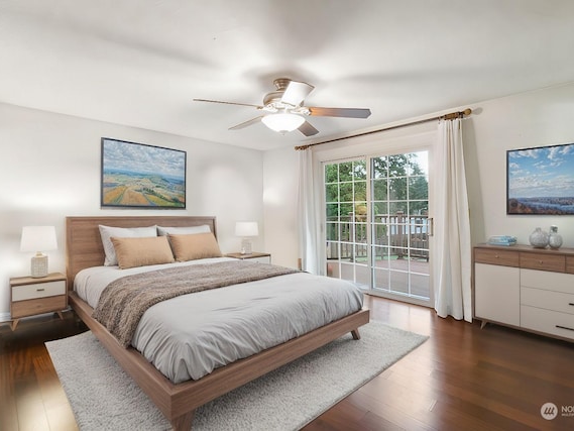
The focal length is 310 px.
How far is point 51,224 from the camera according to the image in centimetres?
377

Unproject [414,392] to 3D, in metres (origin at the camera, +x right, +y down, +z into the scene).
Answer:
(0.88, 1.22, 2.08)

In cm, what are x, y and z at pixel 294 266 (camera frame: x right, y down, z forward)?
(14, 92, 550)

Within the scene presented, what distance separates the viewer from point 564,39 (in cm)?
212

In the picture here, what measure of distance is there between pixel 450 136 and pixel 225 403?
346 cm

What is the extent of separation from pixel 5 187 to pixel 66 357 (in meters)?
2.04

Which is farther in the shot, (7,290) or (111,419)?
(7,290)

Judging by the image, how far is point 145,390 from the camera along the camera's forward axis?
1888 millimetres

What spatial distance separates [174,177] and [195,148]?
1.98 ft

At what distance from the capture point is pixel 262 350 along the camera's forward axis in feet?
7.04

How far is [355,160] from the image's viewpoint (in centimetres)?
472

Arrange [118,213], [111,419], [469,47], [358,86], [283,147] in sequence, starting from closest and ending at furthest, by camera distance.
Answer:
1. [111,419]
2. [469,47]
3. [358,86]
4. [118,213]
5. [283,147]

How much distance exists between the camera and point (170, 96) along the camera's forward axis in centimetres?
324

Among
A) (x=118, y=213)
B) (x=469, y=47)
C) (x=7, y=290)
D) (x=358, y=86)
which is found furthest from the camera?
(x=118, y=213)

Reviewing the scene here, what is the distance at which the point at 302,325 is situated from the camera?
2407 mm

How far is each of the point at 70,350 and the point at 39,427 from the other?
43.7 inches

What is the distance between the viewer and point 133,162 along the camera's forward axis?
171 inches

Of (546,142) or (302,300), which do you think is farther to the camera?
(546,142)

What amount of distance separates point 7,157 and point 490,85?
5.08 metres

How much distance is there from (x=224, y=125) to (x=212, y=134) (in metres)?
0.57

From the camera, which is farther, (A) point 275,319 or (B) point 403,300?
(B) point 403,300

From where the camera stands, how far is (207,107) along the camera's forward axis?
3561 millimetres

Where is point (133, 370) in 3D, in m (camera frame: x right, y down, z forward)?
(-0.98, 1.00, 2.04)
